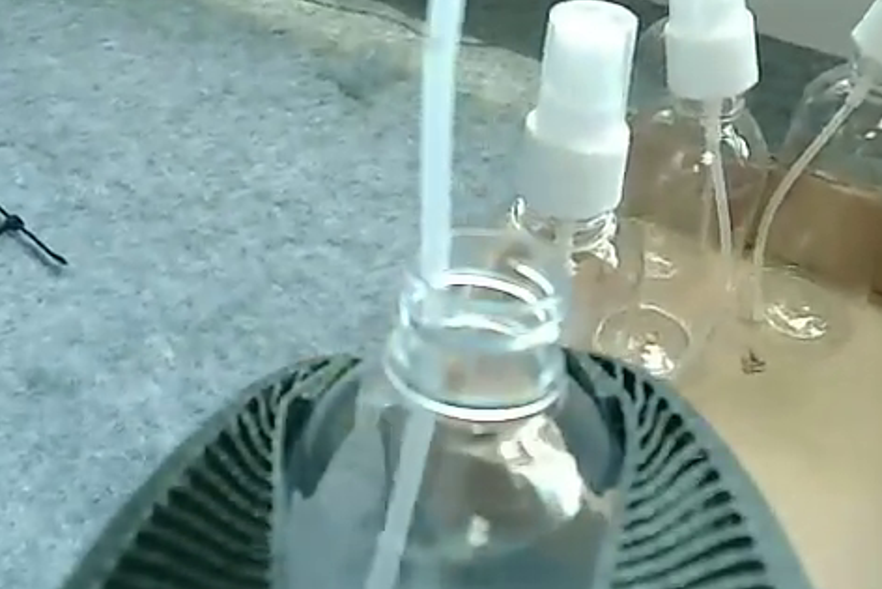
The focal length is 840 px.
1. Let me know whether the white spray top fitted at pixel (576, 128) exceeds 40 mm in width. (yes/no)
No
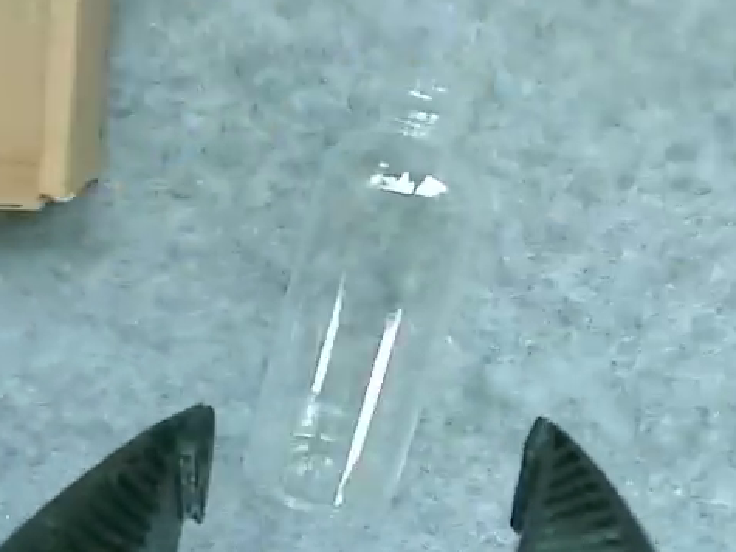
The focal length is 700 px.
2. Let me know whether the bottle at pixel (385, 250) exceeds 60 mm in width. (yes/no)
No
